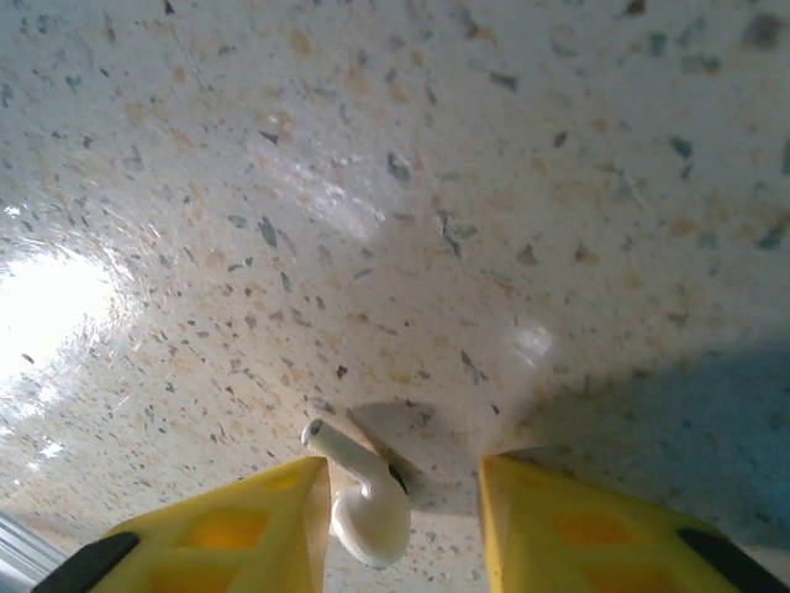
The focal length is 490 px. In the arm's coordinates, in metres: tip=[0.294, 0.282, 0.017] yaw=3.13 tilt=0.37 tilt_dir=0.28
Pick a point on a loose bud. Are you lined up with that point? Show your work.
Loose bud: at (368, 509)
Going straight down, the gripper lands at: (414, 457)
Gap right in the image ~ -0.006 m
Gap up in the image ~ -0.008 m
Image right, in the arm's axes = (cos(yaw), sin(yaw)) = (cos(3.13), sin(3.13)) = (-1.000, 0.012)
Image up, in the arm's axes = (-sin(yaw), cos(yaw)) = (-0.012, -1.000)
Move = gap right * image right + gap up * image up = -0.006 * (-1.000, 0.012) + (-0.008) * (-0.012, -1.000) = (0.006, 0.008) m
Goal = tip + move = (0.294, 0.282) + (0.006, 0.008) = (0.300, 0.290) m
Length of the move = sqrt(0.006**2 + 0.008**2) = 0.010 m
Lined up (within 0.02 m)? 0.010 < 0.02, so yes
